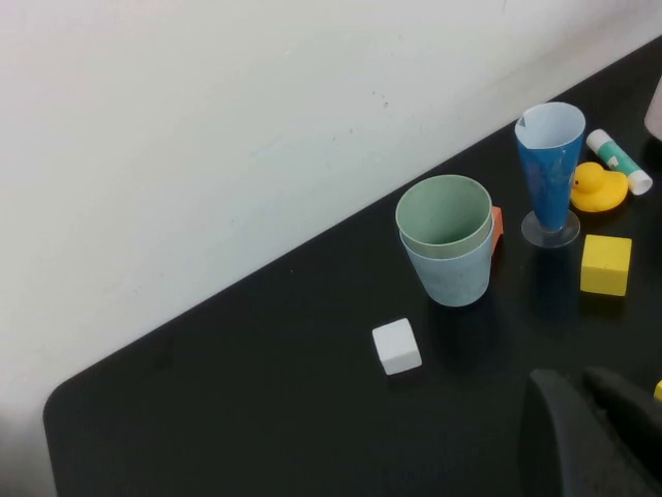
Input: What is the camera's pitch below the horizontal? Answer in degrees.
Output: 44 degrees
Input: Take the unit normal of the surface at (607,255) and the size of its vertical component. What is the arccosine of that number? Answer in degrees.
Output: 4 degrees
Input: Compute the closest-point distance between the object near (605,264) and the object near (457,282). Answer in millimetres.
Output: 71 millimetres
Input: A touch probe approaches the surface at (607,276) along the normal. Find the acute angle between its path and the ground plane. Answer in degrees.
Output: 1 degree
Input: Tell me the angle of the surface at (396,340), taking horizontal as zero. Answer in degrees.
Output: 2 degrees
